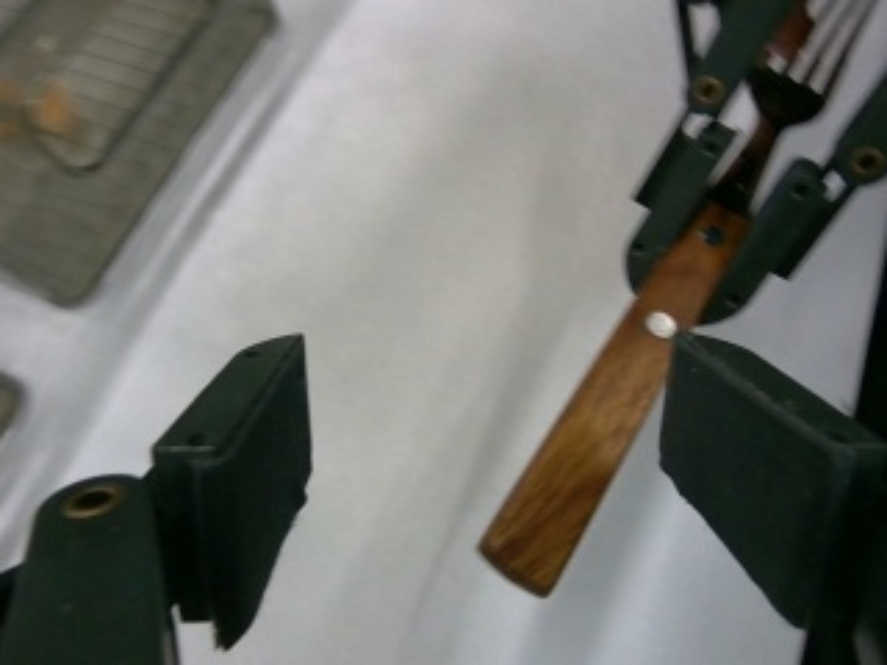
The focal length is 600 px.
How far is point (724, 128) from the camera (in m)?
0.124
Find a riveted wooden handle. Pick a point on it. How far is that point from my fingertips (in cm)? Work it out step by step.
Where the fingertips would meet: at (491, 373), depth ≈ 11.4 cm
Riveted wooden handle: at (544, 516), depth ≈ 10.1 cm
Ahead = object depth − fingertip depth = 10.1 − 11.4 = -1.3 cm
Right of the fingertips ≈ 0.8 cm
Down from the fingertips ≈ 2.3 cm
Total distance = √(ahead² + right² + down²) = √((-1.3)² + 0.8² + 2.3²) = 2.8 cm
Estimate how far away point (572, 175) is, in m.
0.213
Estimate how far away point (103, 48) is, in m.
0.178
